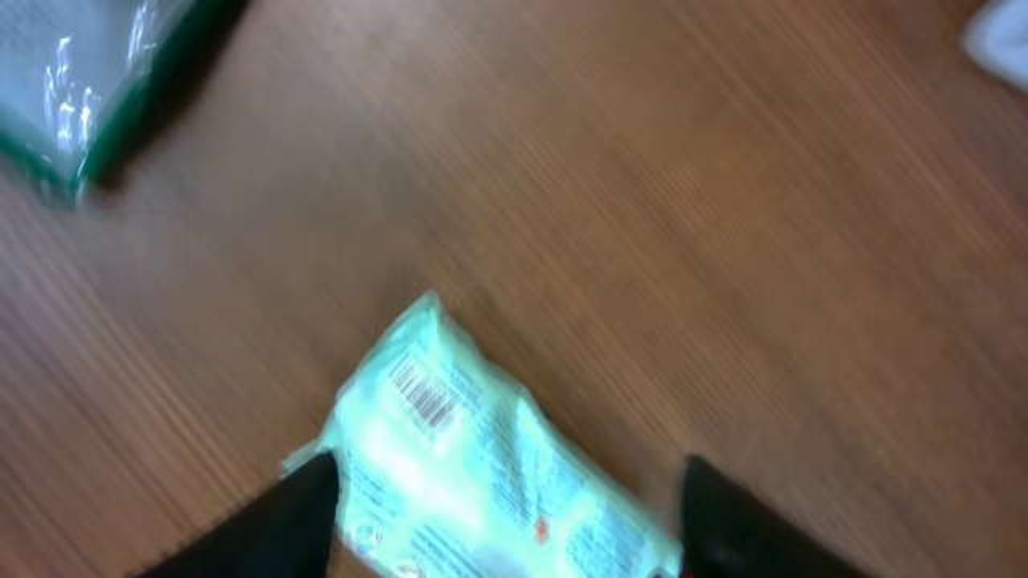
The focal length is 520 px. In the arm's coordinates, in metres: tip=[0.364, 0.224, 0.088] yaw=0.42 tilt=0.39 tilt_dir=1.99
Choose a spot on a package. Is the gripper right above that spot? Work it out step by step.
Package: at (476, 498)
Spot straight below the gripper: (510, 372)
Gap right in the picture: about -0.011 m
Gap up in the picture: about -0.035 m
Picture right, in the arm's axes = (cos(yaw), sin(yaw)) = (cos(0.42), sin(0.42)) = (0.913, 0.408)
Picture up, in the arm's axes = (-sin(yaw), cos(yaw)) = (-0.408, 0.913)
Move = gap right * picture right + gap up * picture up = -0.011 * (0.913, 0.408) + (-0.035) * (-0.408, 0.913) = (0.004, -0.036) m
New position = tip + move = (0.364, 0.224) + (0.004, -0.036) = (0.368, 0.188) m
Distance to move = sqrt(0.004^2 + (-0.036)^2) = 0.036 m
Lined up (within 0.02 m)? 0.036 >= 0.02, so no
